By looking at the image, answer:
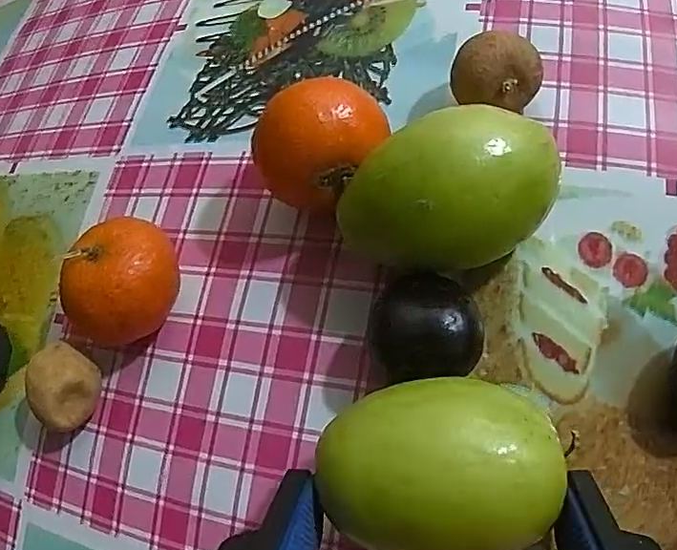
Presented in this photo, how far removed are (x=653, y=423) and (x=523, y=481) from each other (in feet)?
0.164

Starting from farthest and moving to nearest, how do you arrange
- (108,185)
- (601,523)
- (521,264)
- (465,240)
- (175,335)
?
(108,185), (175,335), (521,264), (465,240), (601,523)

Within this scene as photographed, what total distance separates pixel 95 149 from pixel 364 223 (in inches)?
5.23

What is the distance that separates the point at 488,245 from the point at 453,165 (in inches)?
0.79

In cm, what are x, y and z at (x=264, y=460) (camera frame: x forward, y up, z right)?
(14.8, -4.8, -2.0)

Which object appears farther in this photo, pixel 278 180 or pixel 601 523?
pixel 278 180

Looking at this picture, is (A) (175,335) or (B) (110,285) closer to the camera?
(B) (110,285)

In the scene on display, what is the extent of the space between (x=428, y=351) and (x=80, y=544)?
12.2 centimetres

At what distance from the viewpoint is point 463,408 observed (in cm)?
10.5

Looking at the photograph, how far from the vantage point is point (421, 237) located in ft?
0.423

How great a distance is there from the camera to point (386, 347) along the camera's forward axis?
13.1 centimetres

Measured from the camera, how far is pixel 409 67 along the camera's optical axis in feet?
0.594

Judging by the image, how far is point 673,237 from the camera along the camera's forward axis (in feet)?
0.451

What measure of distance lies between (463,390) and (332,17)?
15.0cm

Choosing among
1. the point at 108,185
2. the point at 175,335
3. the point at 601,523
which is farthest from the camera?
the point at 108,185

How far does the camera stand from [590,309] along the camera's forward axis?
13.8cm

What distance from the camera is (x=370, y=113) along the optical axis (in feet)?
0.476

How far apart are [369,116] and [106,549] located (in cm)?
14.2

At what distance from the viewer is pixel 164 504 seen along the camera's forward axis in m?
0.151

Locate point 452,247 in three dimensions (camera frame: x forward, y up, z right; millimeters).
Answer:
(129, 6, 25)

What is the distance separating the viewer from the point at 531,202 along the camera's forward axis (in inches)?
4.98

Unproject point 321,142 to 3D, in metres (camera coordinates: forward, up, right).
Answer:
(0.141, 0.032, -0.005)

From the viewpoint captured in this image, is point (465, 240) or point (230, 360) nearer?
point (465, 240)
